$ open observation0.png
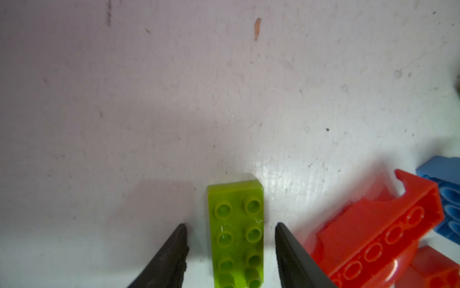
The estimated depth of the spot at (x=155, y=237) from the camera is 10 centimetres.
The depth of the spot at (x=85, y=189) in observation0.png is 8 centimetres.
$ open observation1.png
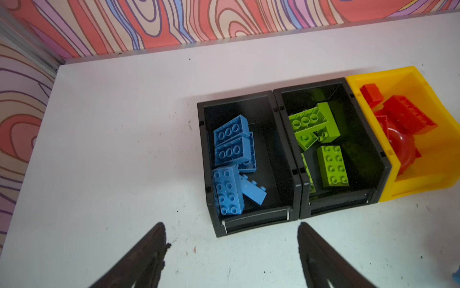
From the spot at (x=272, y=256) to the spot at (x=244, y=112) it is 22 centimetres.
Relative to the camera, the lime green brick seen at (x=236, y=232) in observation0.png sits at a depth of 9 centimetres.
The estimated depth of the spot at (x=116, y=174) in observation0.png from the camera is 9 centimetres.
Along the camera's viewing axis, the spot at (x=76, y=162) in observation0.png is 8 centimetres out.
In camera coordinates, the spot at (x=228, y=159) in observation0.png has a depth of 9 centimetres.
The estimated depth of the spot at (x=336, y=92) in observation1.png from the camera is 27 centimetres.
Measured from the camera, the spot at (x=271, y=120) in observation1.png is 26 centimetres away.
